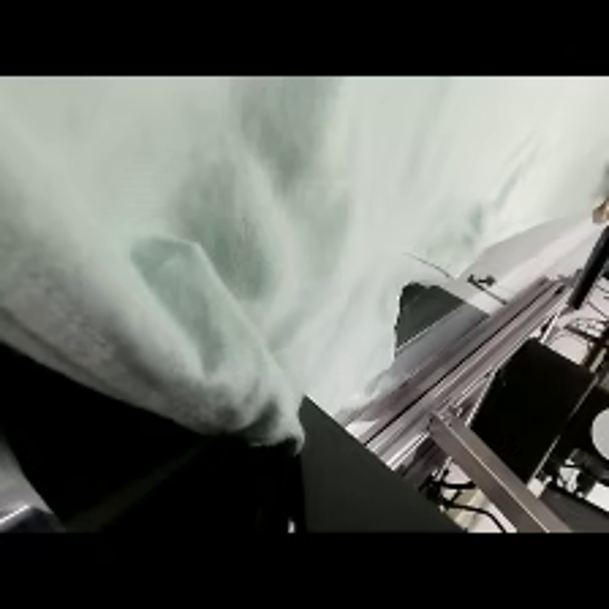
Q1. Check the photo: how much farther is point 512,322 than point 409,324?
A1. ~24.7 centimeters

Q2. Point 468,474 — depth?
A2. ~45.4 centimeters

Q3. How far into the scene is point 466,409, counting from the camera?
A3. ~58.5 centimeters

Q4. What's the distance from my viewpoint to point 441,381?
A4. ~52.1 centimeters

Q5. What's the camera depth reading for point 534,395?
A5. ~59.3 centimeters

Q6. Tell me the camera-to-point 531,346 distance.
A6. ~62.3 centimeters

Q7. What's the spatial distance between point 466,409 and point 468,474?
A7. ~13.9 centimeters

